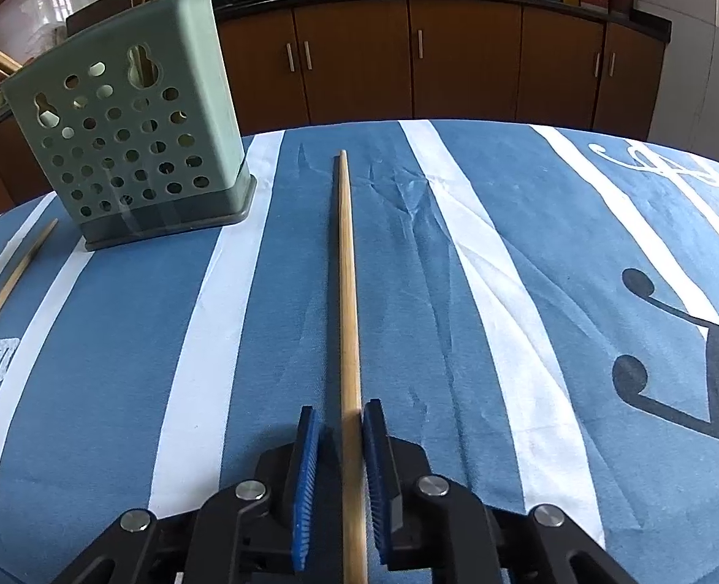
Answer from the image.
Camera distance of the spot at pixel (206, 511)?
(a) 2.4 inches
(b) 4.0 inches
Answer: (a) 2.4 inches
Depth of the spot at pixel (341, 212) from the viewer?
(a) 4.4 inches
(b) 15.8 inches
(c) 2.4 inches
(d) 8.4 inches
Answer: (d) 8.4 inches
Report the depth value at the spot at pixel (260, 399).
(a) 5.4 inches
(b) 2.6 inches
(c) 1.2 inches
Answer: (a) 5.4 inches
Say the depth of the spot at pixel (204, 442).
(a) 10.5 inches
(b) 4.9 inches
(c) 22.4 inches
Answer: (b) 4.9 inches
